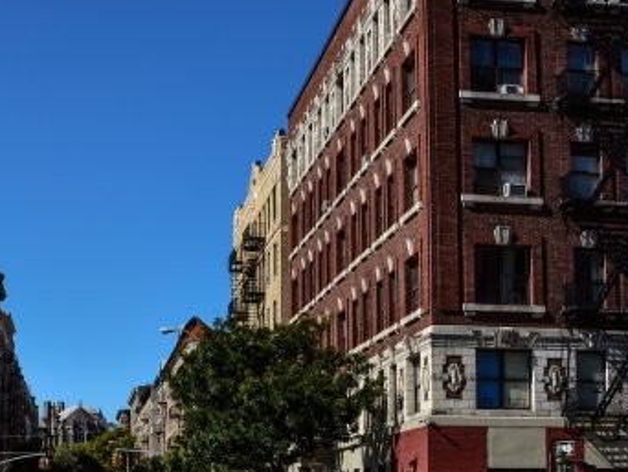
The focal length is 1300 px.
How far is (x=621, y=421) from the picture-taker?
4084 cm

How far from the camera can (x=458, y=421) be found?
39835 millimetres

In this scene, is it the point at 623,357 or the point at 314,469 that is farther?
the point at 314,469

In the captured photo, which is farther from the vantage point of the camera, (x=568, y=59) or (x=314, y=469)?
(x=314, y=469)

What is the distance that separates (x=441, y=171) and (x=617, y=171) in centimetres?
588

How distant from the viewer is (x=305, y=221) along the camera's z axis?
6403 centimetres

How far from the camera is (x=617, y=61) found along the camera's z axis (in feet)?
143

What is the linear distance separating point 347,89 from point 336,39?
387 centimetres

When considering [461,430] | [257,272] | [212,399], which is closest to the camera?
[461,430]

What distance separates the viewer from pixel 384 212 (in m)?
47.1

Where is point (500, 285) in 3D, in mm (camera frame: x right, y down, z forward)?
(5806, 1578, 41405)

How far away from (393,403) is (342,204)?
11.9 metres

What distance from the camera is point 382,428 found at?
4559cm

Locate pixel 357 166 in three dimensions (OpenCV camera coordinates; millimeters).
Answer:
(1678, -2742, 52250)

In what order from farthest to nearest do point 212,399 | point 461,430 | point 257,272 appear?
1. point 257,272
2. point 212,399
3. point 461,430

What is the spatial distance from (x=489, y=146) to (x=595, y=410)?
8.91m

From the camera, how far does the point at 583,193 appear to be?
42.8 metres

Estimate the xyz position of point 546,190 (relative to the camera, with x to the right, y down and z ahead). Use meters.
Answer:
(7.29, -1.41, 42.09)

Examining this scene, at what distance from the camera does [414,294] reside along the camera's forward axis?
141 ft

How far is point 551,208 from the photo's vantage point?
42.0 meters

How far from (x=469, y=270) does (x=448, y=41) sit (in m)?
7.37

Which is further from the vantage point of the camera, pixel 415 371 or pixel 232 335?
pixel 232 335

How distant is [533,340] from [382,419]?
7305 millimetres
